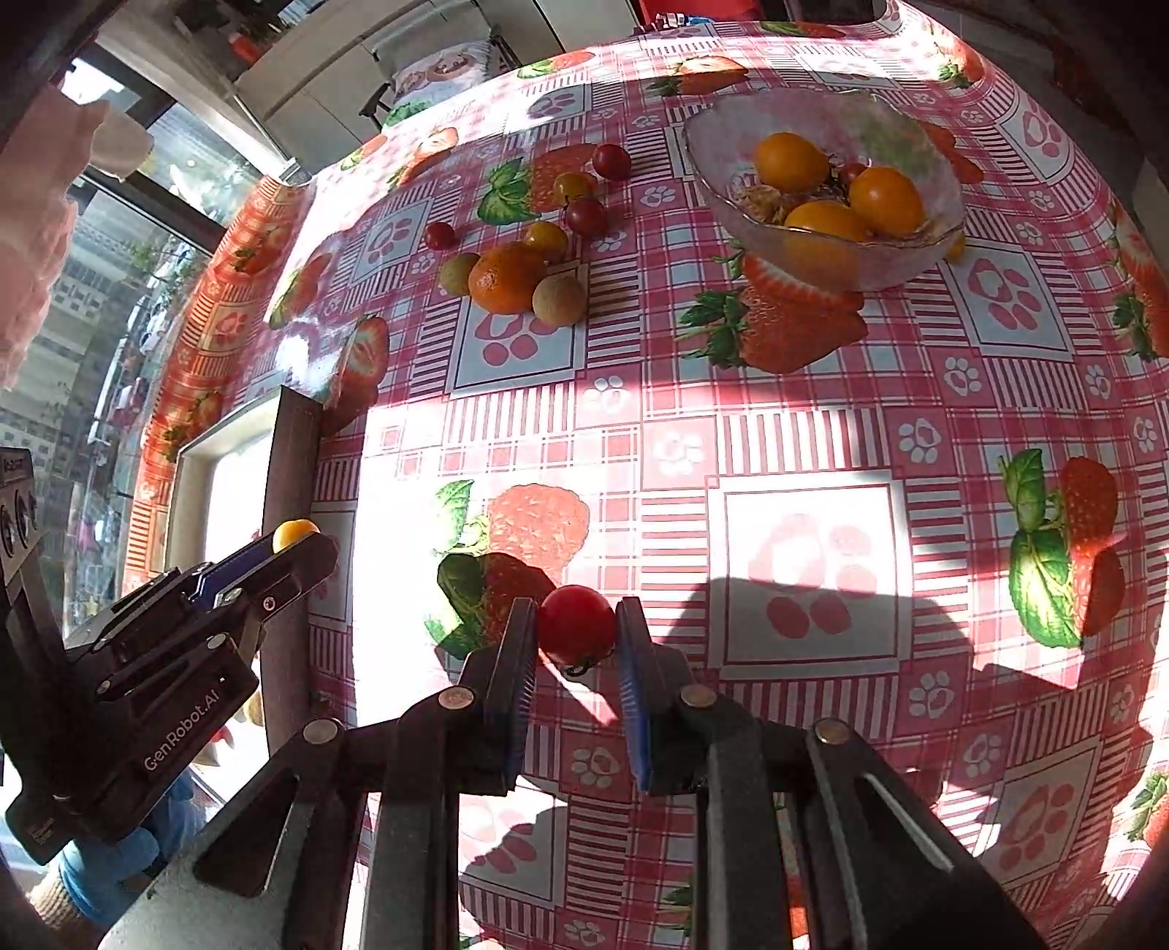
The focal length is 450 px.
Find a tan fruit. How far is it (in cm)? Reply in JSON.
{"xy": [557, 302], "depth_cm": 18.4}
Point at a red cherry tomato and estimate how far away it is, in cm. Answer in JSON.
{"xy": [574, 618], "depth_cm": 11.4}
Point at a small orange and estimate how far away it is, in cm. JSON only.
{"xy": [505, 278], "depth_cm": 19.0}
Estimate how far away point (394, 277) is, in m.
0.268
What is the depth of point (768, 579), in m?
0.146
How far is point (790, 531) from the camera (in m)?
0.147
